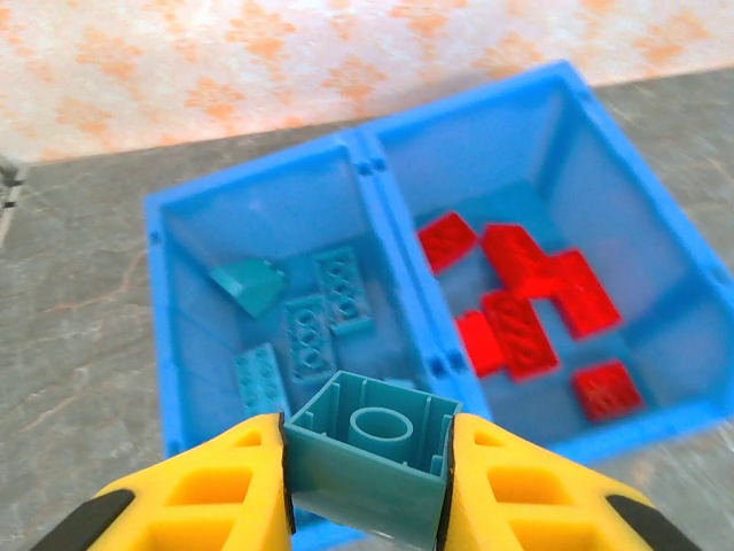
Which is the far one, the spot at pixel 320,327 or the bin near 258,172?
The spot at pixel 320,327.
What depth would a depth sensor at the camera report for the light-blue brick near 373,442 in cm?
8.5 centimeters.
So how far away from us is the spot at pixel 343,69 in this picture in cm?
42.2 centimeters.
